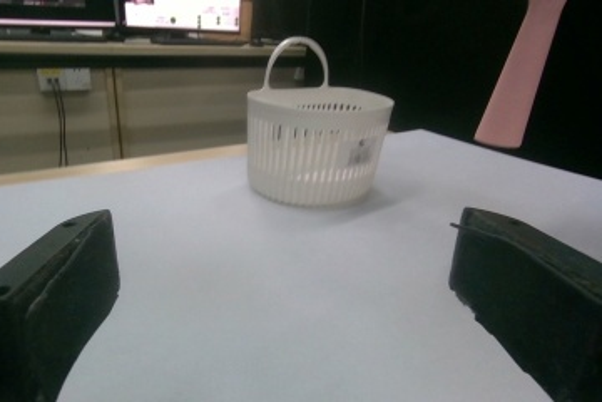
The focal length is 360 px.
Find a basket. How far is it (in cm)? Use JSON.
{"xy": [316, 128], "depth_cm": 32.8}
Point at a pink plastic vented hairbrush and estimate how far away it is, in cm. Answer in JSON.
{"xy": [504, 121], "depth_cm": 26.3}
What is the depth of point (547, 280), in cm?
6.6
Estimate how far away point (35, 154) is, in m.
1.322
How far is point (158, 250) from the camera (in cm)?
28.9
